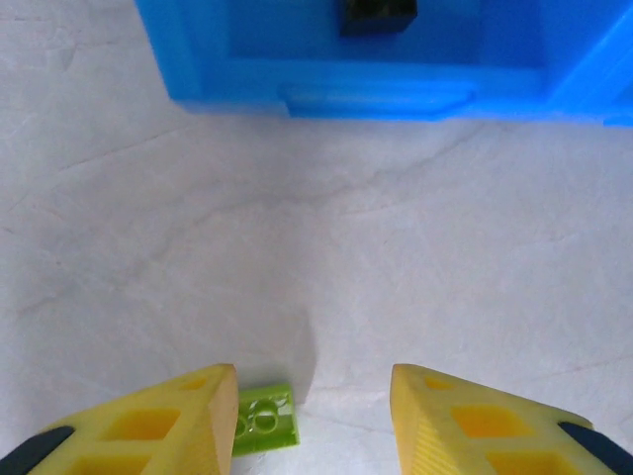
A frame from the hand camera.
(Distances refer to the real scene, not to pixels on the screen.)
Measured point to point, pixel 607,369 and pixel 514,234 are 4.1 inches apart.
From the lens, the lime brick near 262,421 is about 8.0 inches away.
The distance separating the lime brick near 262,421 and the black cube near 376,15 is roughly 8.1 inches.
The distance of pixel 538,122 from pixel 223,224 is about 6.9 inches.
